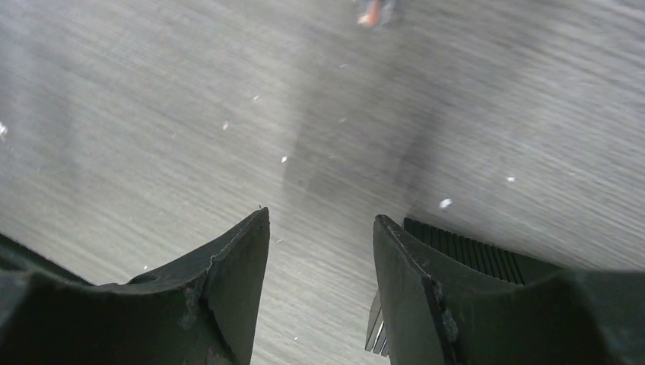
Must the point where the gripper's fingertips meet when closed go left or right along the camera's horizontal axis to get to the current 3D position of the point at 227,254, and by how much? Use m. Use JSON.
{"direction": "left", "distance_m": 0.025}

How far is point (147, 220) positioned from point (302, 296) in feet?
0.362

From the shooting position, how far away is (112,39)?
165 mm

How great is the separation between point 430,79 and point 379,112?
2.5 cm

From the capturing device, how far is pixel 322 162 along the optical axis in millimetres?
162

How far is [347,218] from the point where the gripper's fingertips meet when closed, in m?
0.025

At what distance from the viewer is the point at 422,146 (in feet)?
0.477

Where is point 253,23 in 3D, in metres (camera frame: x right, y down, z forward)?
(-0.031, -0.070, 0.144)

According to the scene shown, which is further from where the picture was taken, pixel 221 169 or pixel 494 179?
pixel 221 169

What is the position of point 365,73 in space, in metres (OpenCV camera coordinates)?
(0.017, -0.047, 0.140)

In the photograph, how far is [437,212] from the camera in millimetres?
156

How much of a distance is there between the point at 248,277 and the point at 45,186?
203 millimetres

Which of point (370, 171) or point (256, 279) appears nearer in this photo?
point (256, 279)

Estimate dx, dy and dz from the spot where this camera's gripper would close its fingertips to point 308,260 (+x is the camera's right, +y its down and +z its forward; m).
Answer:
(-0.006, 0.027, 0.038)

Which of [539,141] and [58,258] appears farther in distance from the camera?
[58,258]

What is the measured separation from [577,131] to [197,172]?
0.180m

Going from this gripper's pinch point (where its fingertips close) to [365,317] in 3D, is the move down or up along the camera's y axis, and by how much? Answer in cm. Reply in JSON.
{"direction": "down", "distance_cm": 6.2}

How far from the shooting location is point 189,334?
0.065m

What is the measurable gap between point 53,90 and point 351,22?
0.581 ft

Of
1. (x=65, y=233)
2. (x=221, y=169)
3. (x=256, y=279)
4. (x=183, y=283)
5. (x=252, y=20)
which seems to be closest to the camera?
(x=183, y=283)

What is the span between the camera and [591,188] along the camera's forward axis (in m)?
0.134

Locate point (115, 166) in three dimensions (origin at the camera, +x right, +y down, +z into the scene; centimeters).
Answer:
(-12.8, -1.0, 19.9)

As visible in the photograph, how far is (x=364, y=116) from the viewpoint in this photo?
0.147m

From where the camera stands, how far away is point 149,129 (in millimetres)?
181

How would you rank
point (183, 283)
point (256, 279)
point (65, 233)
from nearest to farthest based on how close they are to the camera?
point (183, 283) → point (256, 279) → point (65, 233)

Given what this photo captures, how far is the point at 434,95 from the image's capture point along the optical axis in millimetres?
136

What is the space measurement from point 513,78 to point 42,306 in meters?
0.148
